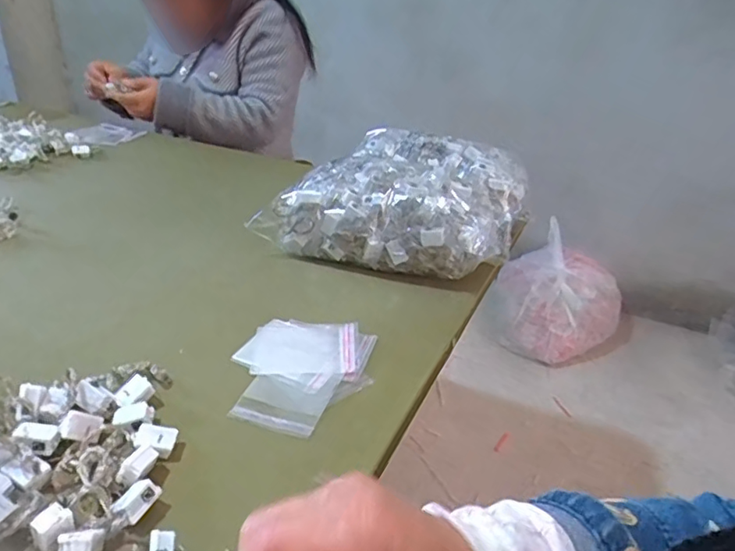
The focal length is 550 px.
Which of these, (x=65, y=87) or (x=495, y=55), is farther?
(x=65, y=87)

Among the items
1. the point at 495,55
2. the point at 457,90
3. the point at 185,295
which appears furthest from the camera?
the point at 457,90

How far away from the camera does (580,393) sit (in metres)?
1.151

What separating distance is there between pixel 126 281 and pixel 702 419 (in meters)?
1.081

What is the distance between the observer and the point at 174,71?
1020mm

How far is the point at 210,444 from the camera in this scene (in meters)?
0.398

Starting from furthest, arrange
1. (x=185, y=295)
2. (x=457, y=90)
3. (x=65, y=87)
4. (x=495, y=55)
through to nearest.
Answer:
1. (x=65, y=87)
2. (x=457, y=90)
3. (x=495, y=55)
4. (x=185, y=295)

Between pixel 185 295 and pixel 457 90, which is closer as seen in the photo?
pixel 185 295

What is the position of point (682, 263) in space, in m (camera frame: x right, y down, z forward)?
(0.800, -0.031, 1.400)

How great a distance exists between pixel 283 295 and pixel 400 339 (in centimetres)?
12.9

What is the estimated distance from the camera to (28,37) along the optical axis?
148.8cm

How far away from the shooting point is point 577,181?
1.223 metres

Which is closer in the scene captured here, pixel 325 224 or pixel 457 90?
pixel 325 224

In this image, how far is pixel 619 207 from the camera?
4.225 ft

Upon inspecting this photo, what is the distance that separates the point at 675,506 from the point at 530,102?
0.873 meters

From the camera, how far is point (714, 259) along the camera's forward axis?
4.475 ft

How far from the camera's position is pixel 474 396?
1151 mm

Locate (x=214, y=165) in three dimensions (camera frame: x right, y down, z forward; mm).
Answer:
(-228, -165, 822)

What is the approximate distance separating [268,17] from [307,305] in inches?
24.45

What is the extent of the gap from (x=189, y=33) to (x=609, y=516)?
989 mm

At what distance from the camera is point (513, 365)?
1.220 meters

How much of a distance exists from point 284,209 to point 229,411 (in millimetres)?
255

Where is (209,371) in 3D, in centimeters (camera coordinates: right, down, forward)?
(-13.2, 8.0, 46.1)
